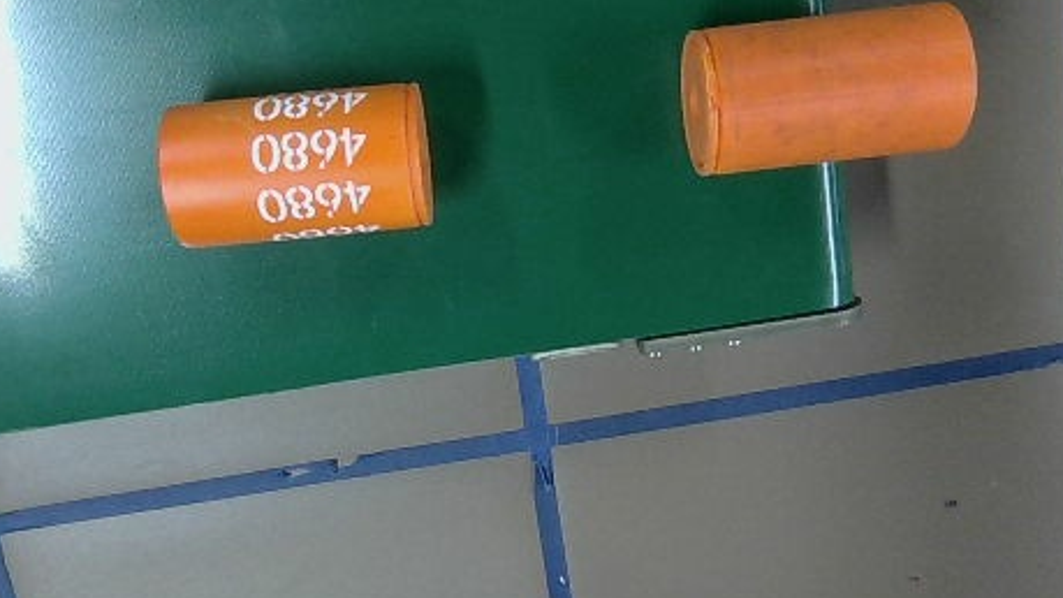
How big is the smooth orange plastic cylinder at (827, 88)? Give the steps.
True size ≈ 8.7 cm
Endpoints: (684, 105), (976, 71)
Apparent size = √((976 − 684)² + (105 − 71)²) = 294 px
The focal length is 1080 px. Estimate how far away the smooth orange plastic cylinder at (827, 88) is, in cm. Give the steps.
Distance = focal length × true size / apparent size = 1080 × 8.7 / 294 = 32.0 cm
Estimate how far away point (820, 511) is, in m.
0.474
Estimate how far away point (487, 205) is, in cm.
36.7
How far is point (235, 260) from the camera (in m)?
0.370
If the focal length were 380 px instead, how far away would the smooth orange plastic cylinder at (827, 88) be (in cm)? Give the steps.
Distance = focal length × true size / apparent size = 380 × 8.7 / 294 = 11.2 cm
